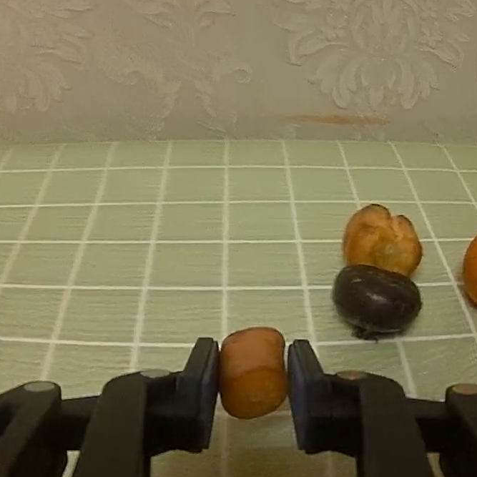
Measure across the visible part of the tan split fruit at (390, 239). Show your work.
Physical size ~ 3.6 cm
Opposite edges: (345, 231), (421, 245)
Apparent size = sqrt((421 - 345)**2 + (245 - 231)**2) = 77 px
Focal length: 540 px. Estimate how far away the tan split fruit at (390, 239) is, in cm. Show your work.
Distance from the camera = focal length * physical size / apparent size = 540 * 3.6 / 77 = 25.2 cm
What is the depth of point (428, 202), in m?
0.31
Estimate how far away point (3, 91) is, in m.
0.35
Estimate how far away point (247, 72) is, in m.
0.36
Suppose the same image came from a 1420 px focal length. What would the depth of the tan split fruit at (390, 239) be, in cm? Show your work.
Distance from the camera = focal length * physical size / apparent size = 1420 * 3.6 / 77 = 66.4 cm
